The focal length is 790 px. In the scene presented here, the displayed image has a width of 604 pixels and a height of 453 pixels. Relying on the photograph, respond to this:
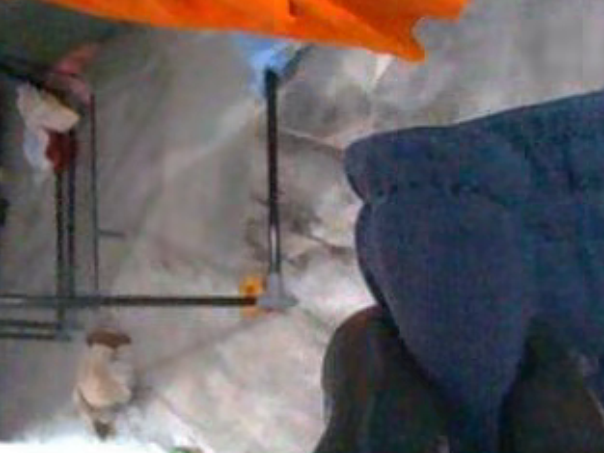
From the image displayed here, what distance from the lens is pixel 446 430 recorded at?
68 mm

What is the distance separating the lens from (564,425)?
0.063 meters

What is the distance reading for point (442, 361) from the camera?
0.229ft

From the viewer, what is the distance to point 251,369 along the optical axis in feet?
4.255

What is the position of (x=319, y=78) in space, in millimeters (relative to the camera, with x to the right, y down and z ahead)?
(29, -230, 1239)

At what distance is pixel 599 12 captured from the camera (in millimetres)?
881

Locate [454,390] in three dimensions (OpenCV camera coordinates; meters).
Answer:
(0.014, 0.015, 0.069)

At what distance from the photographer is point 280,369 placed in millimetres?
1238

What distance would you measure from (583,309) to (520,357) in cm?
3.6

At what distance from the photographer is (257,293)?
1.265m

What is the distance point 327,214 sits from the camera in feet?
3.911

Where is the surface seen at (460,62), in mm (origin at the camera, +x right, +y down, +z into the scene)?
(209, -216, 1026)

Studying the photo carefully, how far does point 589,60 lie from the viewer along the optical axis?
2.896ft

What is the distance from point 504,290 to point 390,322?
12mm
